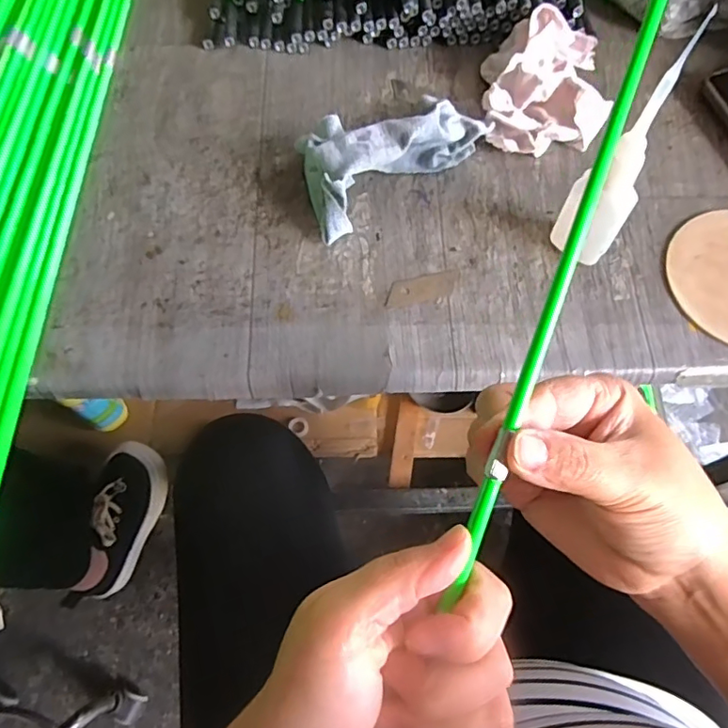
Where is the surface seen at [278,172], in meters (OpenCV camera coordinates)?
(-0.057, -0.129, 0.383)

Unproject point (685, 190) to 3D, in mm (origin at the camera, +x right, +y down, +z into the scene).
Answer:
(225, -120, 375)

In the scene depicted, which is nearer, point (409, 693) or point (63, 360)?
point (409, 693)

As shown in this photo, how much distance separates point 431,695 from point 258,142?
0.361 meters

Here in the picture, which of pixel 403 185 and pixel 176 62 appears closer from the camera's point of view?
pixel 403 185

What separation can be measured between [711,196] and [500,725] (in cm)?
36.8

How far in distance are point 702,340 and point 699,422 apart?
90.9 centimetres

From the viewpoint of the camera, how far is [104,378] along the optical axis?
12.63 inches

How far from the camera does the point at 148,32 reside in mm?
445

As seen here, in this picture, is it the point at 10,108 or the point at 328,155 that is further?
the point at 10,108

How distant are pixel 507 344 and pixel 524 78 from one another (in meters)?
0.197

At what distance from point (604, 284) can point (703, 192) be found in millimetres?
110

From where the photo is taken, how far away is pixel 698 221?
35.8cm

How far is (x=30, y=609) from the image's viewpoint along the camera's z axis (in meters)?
1.045

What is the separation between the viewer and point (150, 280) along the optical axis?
0.347 m

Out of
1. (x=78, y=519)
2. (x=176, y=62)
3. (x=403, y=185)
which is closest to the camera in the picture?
(x=403, y=185)

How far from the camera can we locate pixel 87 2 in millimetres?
440

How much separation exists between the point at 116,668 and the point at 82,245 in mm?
922

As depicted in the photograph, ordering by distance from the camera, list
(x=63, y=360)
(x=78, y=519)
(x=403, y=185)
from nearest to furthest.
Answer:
(x=63, y=360) → (x=403, y=185) → (x=78, y=519)

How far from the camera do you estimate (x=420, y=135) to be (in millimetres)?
353

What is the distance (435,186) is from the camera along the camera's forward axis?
37.8 centimetres

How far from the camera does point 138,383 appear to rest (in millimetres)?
320

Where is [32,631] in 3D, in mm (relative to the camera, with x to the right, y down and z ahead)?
(-641, 523, 1022)
